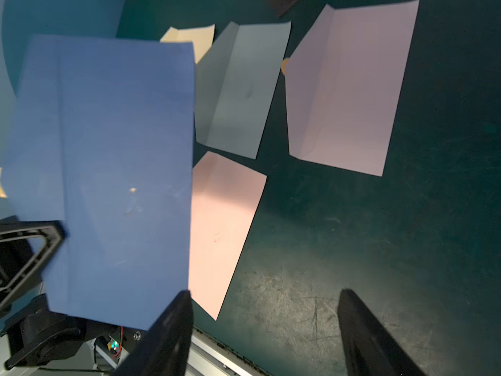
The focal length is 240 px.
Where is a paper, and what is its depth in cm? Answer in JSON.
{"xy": [345, 66], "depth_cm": 34.9}
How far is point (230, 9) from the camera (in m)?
0.478
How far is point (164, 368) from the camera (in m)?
0.077
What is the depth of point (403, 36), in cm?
31.8
